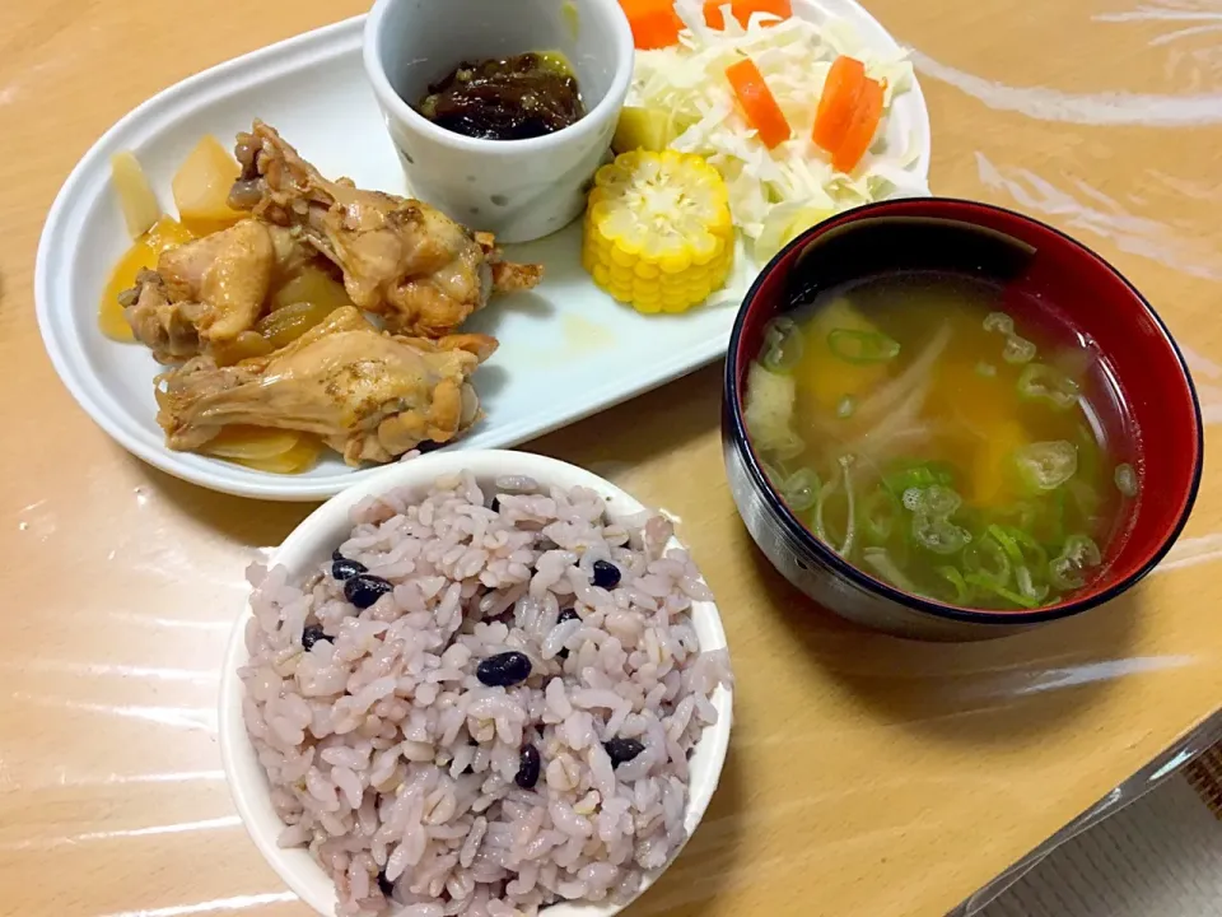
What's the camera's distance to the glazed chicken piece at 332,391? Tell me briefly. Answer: The depth is 13.7 inches.
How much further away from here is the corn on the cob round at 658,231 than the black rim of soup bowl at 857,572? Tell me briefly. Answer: by 3.5 inches
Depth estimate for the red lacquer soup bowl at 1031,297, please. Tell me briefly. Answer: It's 14.1 inches away.
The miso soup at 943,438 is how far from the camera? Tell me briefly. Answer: Its depth is about 14.0 inches.
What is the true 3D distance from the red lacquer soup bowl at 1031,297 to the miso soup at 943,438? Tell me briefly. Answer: Around 1.7 inches.
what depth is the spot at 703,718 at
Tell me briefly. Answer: Roughly 12.0 inches.
